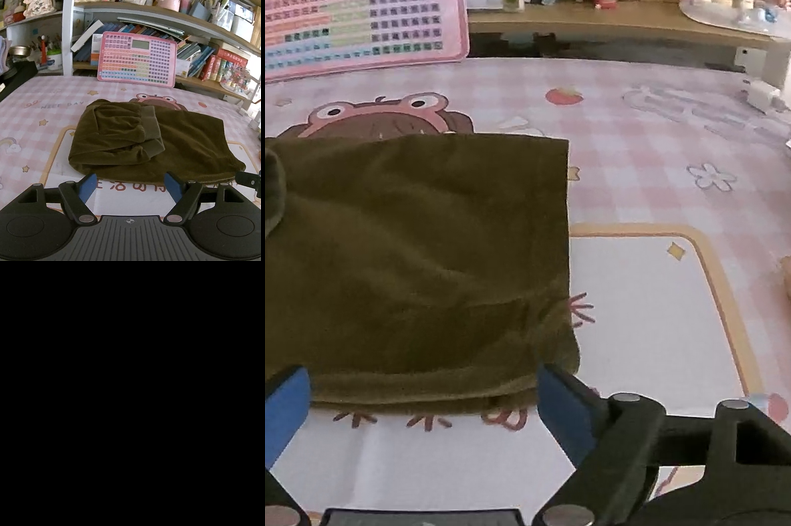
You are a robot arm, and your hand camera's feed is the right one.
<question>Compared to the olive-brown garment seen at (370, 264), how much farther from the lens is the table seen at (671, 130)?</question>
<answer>approx. 16.9 cm</answer>
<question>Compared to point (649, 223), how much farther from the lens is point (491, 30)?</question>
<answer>approx. 21.1 cm</answer>
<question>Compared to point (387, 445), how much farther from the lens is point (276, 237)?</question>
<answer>approx. 7.6 cm</answer>
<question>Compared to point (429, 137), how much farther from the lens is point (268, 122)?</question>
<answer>approx. 9.4 cm</answer>
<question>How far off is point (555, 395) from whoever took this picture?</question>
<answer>approx. 11.8 cm</answer>
